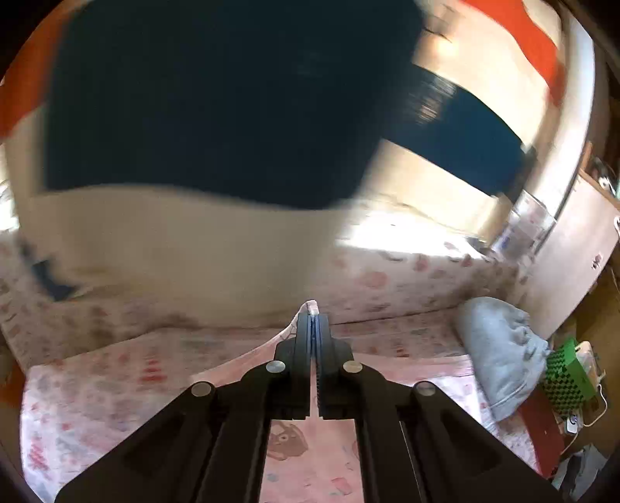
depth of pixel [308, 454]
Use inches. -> About 7.0 inches.
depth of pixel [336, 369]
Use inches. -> About 3.0 inches.
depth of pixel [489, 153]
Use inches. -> About 5.2 inches.
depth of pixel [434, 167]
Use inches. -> About 5.7 inches.
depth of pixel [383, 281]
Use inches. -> About 10.7 inches.
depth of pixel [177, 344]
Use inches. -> About 9.5 inches.
